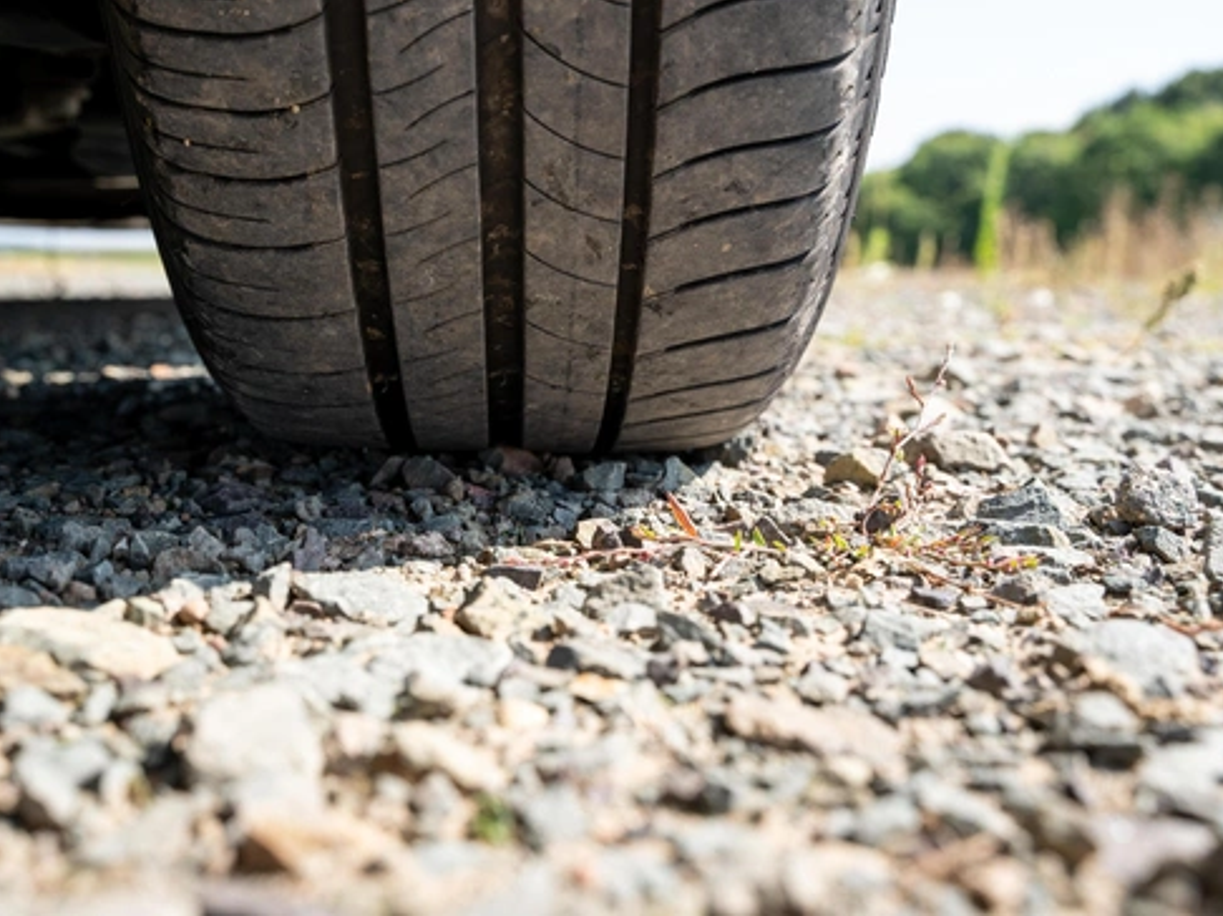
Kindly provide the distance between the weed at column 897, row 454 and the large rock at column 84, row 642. About 20.3 cm.
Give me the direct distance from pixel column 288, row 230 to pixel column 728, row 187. Around 9.8 cm.
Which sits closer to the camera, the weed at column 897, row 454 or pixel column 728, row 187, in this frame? Pixel column 728, row 187 sits closer.
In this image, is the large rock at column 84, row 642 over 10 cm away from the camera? yep
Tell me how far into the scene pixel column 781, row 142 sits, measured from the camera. The depth is 28.9 cm.
